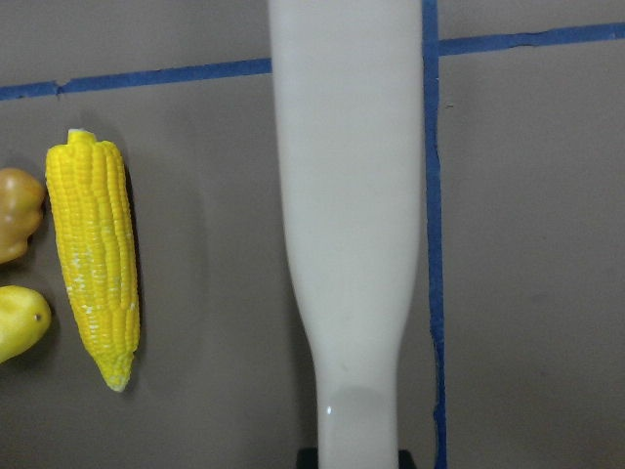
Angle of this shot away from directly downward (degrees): 11
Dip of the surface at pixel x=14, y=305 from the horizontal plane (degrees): 50
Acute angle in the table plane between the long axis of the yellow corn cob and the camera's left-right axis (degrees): 87
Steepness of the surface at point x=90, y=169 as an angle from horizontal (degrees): 37
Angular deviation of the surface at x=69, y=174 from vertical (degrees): 80
